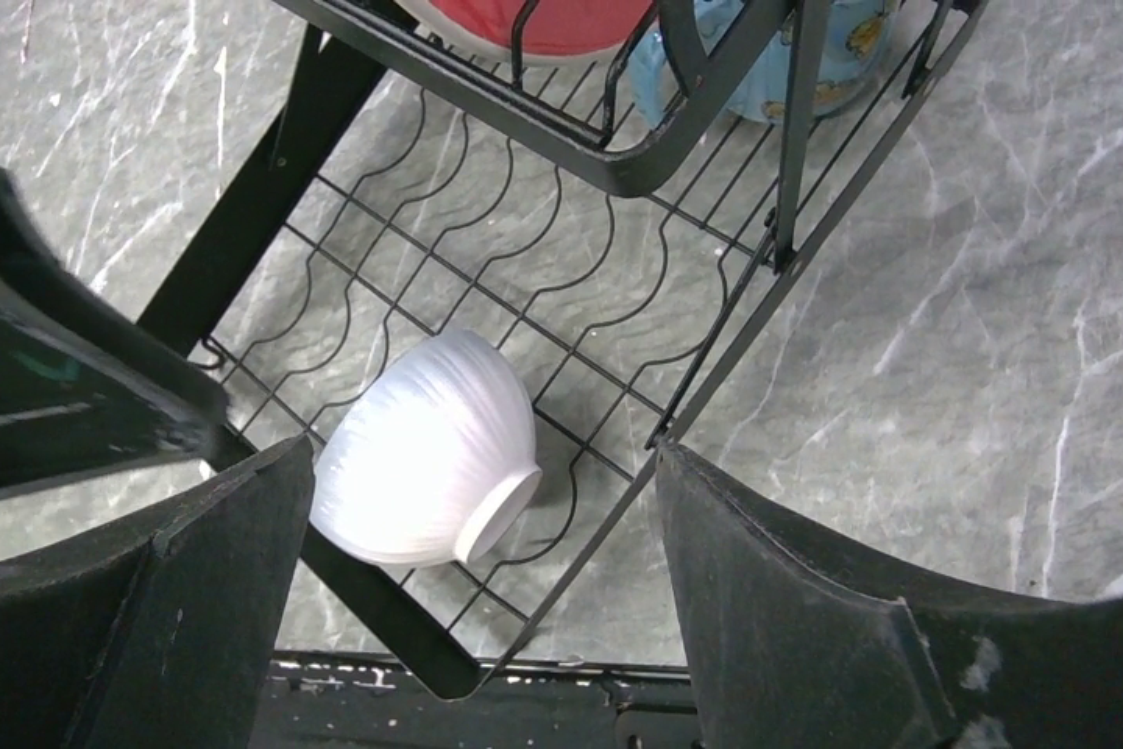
Input: in this photo, which way does the blue mug have to slide to end up at the white bowl at pixel (x=428, y=475): right or left?
Output: Left
Input: Check this for me: is the white bowl at pixel (x=428, y=475) narrower than 0.05 metres? Answer yes or no.
Output: No
Input: quick one: in the image, would the white bowl at pixel (x=428, y=475) go down or up to get to the blue mug?
Output: Up
